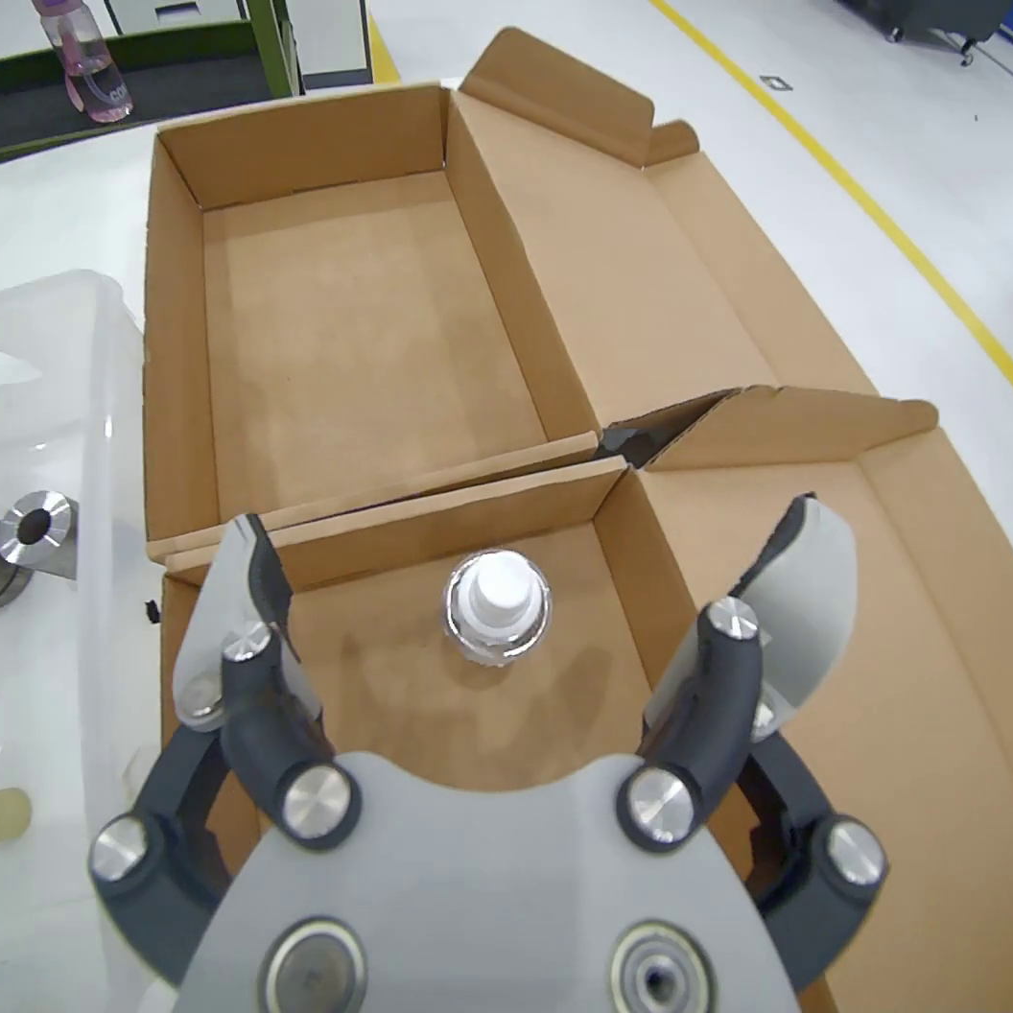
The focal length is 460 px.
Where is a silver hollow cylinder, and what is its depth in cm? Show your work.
Location: (37, 532)
Opposite edges: (32, 569), (53, 491)
Size in pixels = √((53 − 32)² + (569 − 491)²) = 81 px
Physical size ≈ 3.9 cm
Distance from the camera = focal length × physical size ÷ size in pixels = 460 × 3.9 ÷ 81 = 22.1 cm
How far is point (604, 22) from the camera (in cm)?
182.1
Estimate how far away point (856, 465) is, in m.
0.31
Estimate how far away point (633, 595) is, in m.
0.24
